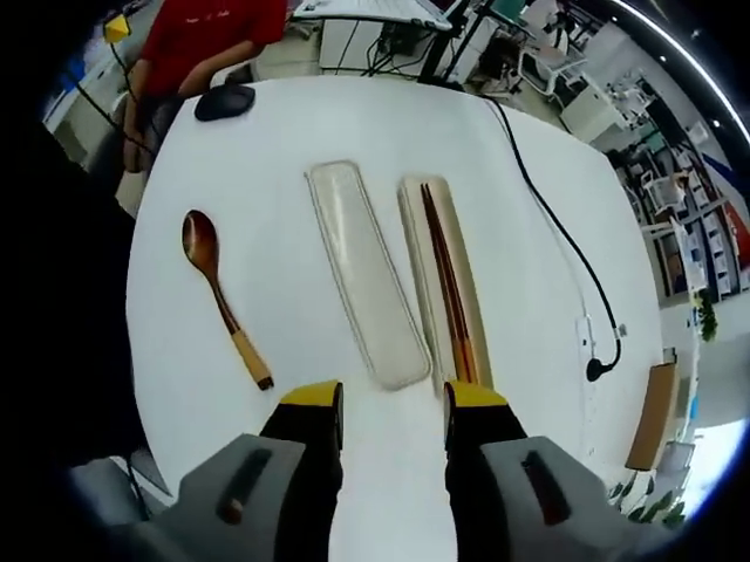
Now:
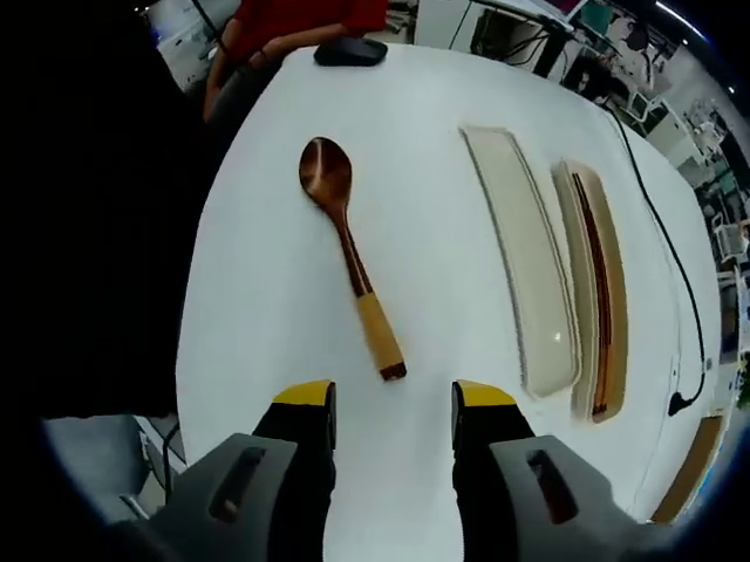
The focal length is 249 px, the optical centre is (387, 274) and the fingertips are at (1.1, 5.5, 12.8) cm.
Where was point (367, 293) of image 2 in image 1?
[237, 330]
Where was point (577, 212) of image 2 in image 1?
[420, 225]
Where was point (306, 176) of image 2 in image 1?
[187, 245]
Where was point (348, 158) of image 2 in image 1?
[213, 226]
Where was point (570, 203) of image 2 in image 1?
[412, 218]
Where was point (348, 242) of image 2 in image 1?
[219, 296]
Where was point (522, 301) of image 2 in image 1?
[360, 324]
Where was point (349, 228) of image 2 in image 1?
[219, 284]
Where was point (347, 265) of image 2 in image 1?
[221, 312]
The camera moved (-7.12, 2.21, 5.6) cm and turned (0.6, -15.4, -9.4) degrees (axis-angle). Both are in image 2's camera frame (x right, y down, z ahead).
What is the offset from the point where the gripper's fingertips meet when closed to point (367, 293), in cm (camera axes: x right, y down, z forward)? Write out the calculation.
Match in image 1: (237, 330)
Lens distortion: too large to triangulate
Depth: about 15.5 cm
Right of the camera = (x - centre x) * depth / focal length = (367 - 387) * 15.5 / 249 = -1.2 cm
Down from the camera = (y - centre y) * depth / focal length = (293 - 274) * 15.5 / 249 = 1.2 cm
From the fingertips = (right, down, depth) - fingertips = (-1.2, 1.2, 15.5) - (1.1, 5.5, 12.8) = (-2.3, -4.3, 2.7) cm
Between the fingers? no
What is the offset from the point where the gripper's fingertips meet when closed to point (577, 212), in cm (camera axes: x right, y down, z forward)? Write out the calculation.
Match in image 1: (420, 225)
Lens distortion: too large to triangulate
Depth: about 16.6 cm
Right of the camera: about 16.6 cm
Down from the camera: about -5.4 cm
From the fingertips = (right, down, depth) - fingertips = (16.6, -5.4, 16.6) - (1.1, 5.5, 12.8) = (15.5, -10.9, 3.8) cm
Between the fingers? no
